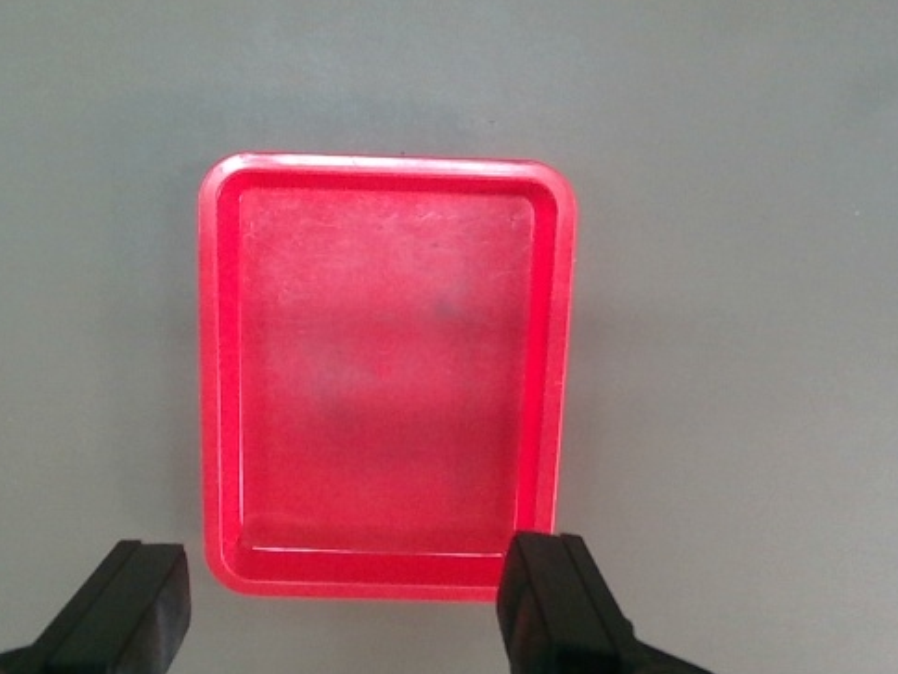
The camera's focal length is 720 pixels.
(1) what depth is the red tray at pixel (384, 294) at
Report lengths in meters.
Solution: 0.537 m.
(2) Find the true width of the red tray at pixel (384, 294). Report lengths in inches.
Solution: 10.3 in or so.
